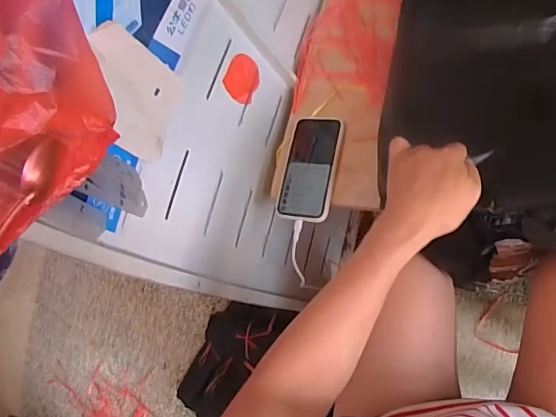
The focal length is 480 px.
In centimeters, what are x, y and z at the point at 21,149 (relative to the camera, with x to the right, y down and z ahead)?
(-19.9, -3.1, 32.5)

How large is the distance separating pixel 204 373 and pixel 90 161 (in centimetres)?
84.4

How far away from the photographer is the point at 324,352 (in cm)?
40.0

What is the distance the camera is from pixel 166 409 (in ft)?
3.957

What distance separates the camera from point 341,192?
2.071ft

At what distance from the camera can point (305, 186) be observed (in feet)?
2.158

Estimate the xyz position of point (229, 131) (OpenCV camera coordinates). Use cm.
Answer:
(-6.7, -10.0, 64.1)

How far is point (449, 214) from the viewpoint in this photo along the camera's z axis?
40.9 centimetres

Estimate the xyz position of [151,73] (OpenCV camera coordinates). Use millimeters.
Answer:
(-139, -133, 483)

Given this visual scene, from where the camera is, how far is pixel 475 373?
0.889 metres

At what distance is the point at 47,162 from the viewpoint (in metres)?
0.354

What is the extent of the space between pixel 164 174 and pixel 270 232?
273 millimetres

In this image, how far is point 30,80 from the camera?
10.92 inches

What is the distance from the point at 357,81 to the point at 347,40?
85 mm

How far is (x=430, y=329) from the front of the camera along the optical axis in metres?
0.512

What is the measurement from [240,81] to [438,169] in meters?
0.322
